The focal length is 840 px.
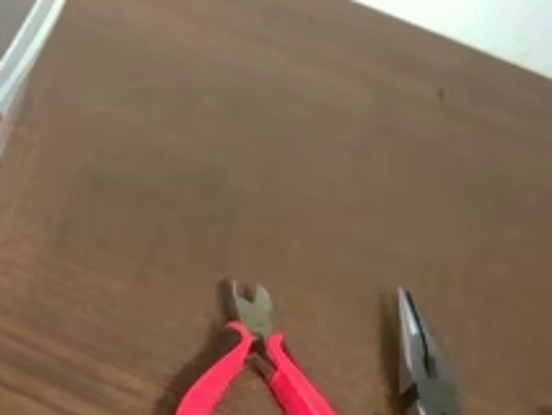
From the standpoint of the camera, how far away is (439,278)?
1.338 feet

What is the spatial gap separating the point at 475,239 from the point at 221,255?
14.8cm

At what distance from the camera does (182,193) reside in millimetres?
381

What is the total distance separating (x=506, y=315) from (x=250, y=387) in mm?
149

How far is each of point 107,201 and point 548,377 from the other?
0.20 m

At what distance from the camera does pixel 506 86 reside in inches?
23.72

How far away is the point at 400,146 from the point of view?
488 millimetres

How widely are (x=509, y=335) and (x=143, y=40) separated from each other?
0.799 ft

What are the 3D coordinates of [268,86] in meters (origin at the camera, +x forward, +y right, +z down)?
(0.482, -0.007, -0.066)

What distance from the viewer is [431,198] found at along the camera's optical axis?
1.499 feet

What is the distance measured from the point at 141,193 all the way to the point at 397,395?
0.14m

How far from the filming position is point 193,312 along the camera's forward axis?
0.33 metres

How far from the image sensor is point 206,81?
46.2 centimetres

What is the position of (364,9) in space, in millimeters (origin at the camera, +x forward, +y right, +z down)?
(617, 57, -136)

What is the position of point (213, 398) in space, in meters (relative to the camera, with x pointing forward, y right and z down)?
(0.284, -0.021, 0.065)

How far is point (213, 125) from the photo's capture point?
43.2cm

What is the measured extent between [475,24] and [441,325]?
0.31m

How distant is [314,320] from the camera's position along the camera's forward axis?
1.153 ft
